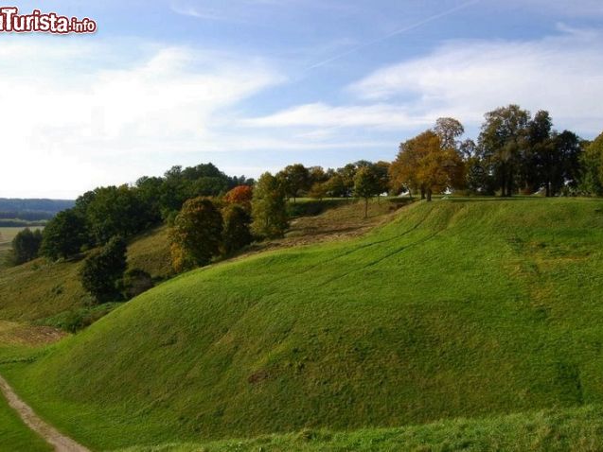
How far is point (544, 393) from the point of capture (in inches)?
938

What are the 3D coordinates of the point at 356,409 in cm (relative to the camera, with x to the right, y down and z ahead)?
(254, 854, 2461)

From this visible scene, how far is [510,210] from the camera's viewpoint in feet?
155

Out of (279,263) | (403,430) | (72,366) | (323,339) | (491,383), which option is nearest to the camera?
(403,430)

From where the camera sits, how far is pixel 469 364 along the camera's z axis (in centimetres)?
2649

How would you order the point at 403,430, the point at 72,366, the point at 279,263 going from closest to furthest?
the point at 403,430
the point at 72,366
the point at 279,263

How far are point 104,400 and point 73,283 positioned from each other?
50.2 meters

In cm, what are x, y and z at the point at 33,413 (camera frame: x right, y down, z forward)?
(-1522, 1068, 2992)

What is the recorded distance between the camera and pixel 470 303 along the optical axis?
31.8 meters

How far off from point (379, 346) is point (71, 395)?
740 inches

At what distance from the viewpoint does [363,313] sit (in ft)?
104

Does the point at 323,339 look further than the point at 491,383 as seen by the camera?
Yes

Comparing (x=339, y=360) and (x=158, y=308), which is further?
(x=158, y=308)

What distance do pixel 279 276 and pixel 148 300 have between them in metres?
10.9

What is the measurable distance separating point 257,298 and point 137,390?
9.75 m

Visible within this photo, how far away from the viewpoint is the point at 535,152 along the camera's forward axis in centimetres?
6399

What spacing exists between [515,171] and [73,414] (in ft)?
185

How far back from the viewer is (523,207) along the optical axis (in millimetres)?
47235

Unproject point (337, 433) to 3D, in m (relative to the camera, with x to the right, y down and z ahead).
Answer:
(1.34, 7.77, 19.81)

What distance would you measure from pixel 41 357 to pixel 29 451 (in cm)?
1848

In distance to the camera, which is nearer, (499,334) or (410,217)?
(499,334)

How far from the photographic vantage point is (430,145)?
6014cm

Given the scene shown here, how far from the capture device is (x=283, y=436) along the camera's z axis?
2010 centimetres
